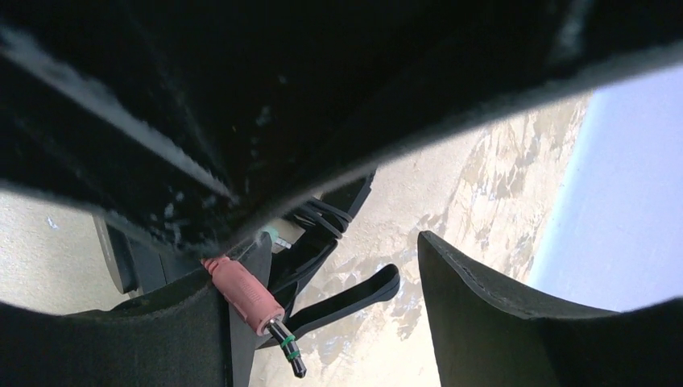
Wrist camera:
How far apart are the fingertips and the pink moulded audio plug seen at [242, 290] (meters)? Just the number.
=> 0.06
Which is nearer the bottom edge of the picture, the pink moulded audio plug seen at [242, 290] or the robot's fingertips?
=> the pink moulded audio plug seen at [242, 290]
